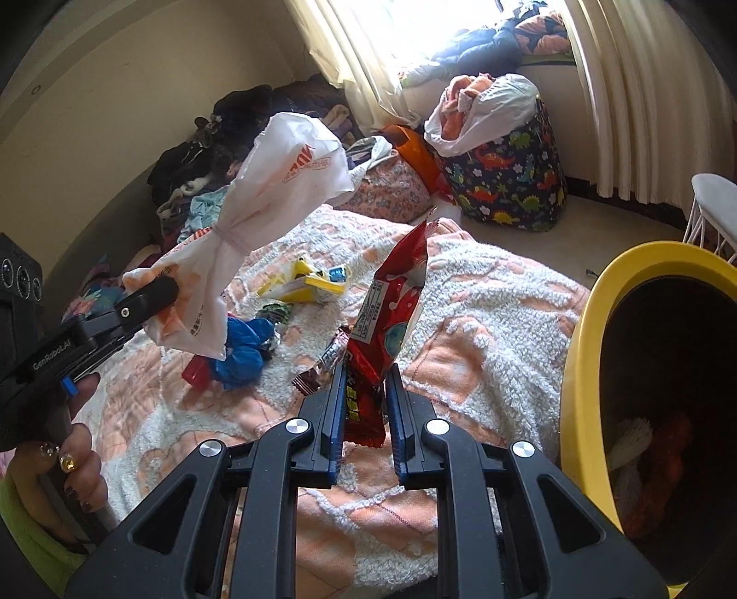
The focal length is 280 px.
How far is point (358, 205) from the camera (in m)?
1.296
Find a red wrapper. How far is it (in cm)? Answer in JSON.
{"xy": [374, 344], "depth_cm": 11.9}
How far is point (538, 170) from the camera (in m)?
0.811
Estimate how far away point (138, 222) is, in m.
1.605
